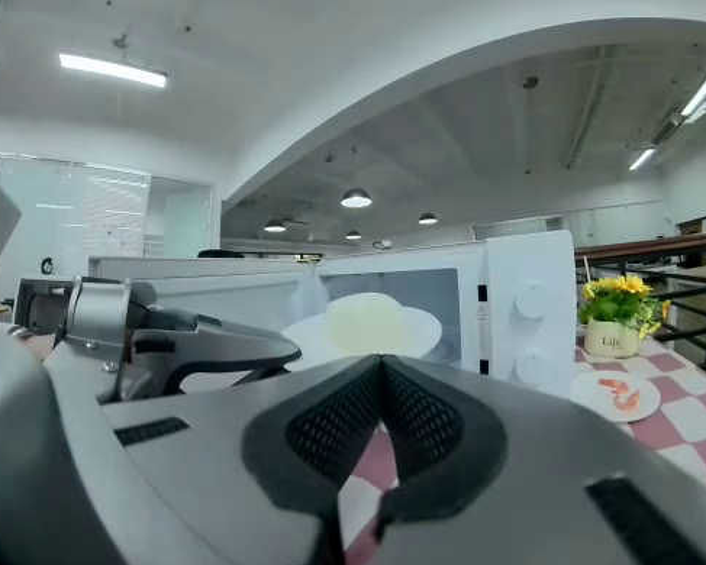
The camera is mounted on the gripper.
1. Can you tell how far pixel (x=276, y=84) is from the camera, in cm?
205.7
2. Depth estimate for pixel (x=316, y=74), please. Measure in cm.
153.5
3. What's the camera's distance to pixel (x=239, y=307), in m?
0.327
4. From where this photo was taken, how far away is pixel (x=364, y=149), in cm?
352.3
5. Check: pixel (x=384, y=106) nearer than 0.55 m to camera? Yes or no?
no
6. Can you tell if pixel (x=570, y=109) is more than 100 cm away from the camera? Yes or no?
yes
